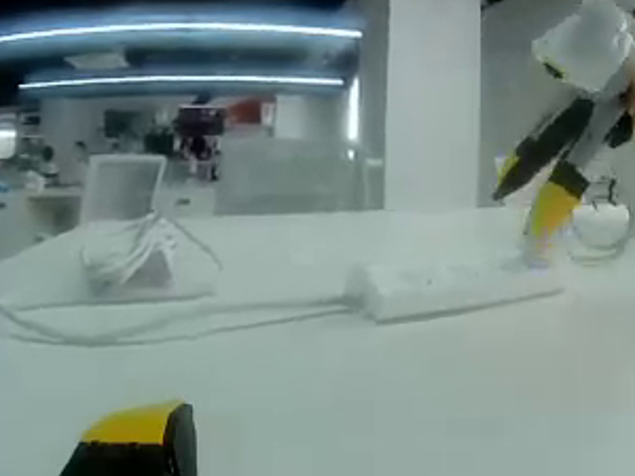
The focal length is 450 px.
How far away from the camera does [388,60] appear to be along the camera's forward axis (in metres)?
2.674

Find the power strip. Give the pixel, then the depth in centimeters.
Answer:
(456,286), 35.2 centimeters

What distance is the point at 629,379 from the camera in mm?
203

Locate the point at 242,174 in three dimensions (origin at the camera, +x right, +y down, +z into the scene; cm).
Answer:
(-22.7, -18.2, 131.4)

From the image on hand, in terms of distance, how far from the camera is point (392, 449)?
0.586ft

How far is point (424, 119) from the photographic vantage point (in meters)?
2.756

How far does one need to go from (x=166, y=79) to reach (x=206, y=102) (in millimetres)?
564

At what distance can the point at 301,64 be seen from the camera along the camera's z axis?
4.760 meters

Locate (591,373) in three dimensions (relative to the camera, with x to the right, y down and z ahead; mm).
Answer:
(155, 85, 219)

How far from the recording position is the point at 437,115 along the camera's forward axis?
2.760m

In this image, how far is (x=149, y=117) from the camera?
4661mm

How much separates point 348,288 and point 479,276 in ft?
0.386

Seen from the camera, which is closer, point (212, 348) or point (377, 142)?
point (212, 348)

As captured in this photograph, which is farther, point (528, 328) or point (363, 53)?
point (363, 53)

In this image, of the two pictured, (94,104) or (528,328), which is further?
(94,104)

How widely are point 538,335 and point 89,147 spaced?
5.251 metres

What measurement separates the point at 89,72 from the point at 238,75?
1824 mm

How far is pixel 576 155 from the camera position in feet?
1.033
